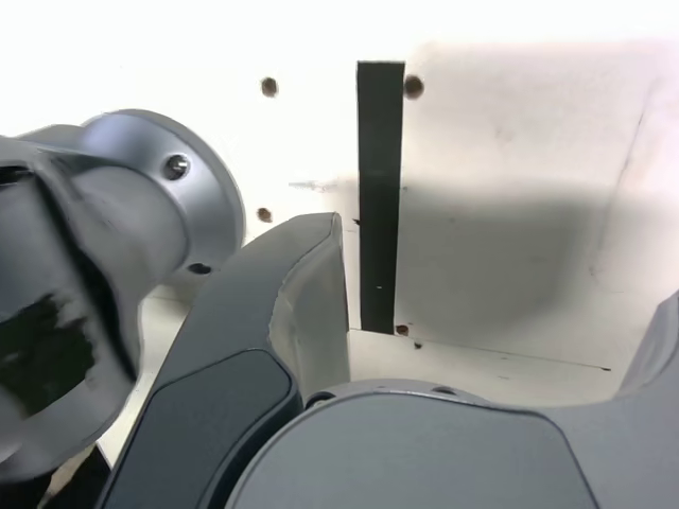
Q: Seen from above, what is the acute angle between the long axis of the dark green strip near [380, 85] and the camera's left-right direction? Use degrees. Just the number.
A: 88
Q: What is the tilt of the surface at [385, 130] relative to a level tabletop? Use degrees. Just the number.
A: 1
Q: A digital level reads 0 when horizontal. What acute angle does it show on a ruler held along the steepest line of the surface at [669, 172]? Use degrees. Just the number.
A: 0
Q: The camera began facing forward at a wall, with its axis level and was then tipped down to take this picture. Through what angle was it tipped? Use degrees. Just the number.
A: 54
